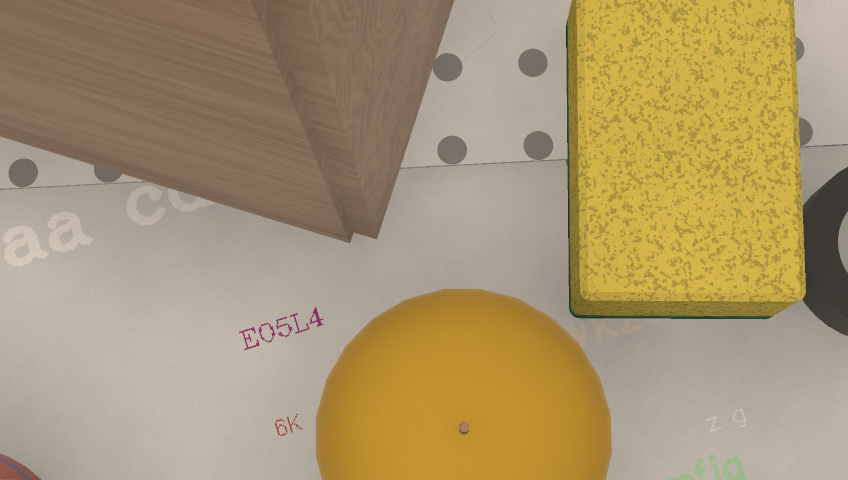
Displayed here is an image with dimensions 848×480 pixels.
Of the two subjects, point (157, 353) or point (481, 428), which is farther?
point (157, 353)

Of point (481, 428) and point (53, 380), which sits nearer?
point (481, 428)

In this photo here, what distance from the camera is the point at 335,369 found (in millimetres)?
368

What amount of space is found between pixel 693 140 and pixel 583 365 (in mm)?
70

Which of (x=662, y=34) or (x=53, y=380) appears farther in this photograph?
(x=53, y=380)

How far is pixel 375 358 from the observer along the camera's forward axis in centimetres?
35.3

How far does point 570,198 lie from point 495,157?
0.028 m

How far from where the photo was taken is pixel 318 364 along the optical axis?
1.361 ft

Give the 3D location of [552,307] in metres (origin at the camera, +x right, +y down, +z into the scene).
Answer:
(0.038, 0.020, 0.416)

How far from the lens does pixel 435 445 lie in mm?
339

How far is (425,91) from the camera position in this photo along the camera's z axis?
428 millimetres

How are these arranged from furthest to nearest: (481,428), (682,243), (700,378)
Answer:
(700,378)
(682,243)
(481,428)

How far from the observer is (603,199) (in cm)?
38.0

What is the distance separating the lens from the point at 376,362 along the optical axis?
35.2 cm

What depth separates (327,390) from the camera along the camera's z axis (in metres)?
0.365

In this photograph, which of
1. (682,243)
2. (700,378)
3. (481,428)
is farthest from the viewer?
(700,378)

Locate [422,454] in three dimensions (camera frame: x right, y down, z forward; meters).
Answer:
(0.000, 0.052, 0.339)

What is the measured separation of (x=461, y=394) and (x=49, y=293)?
0.146 metres

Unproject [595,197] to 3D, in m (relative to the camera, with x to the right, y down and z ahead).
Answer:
(0.046, -0.011, 0.380)

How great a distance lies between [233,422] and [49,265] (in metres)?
0.073

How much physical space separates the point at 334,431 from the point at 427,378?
30 mm

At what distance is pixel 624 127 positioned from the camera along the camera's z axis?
0.383 meters

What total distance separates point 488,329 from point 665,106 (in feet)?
0.274
